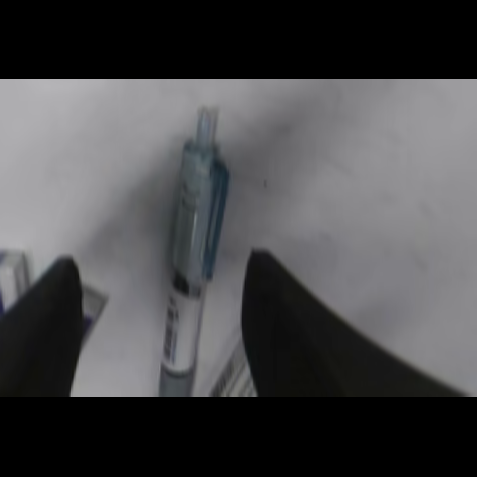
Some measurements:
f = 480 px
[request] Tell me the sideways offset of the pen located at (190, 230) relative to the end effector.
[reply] 0.01 m to the right
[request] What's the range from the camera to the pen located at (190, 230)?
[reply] about 0.15 m
